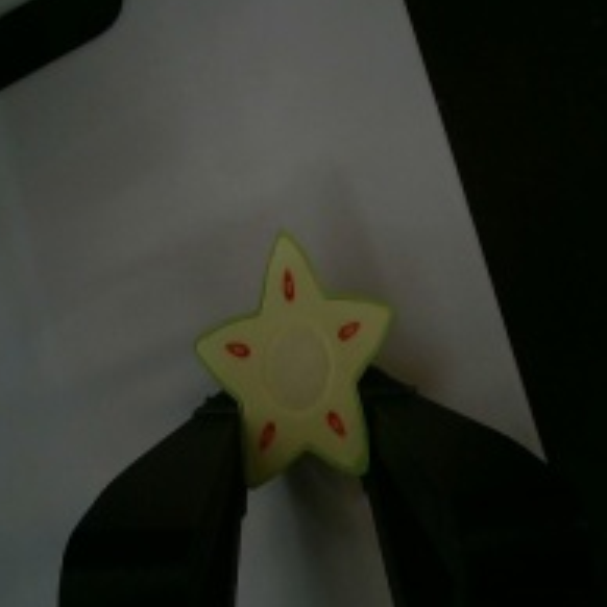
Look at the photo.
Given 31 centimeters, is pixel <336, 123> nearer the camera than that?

yes

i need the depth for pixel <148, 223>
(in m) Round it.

Estimated at 0.16 meters.

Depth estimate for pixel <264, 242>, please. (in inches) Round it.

It's about 6 inches away.

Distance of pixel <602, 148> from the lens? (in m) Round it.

About 0.15 meters from the camera.

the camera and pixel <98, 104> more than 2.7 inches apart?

yes

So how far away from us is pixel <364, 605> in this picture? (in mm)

About 149 millimeters.

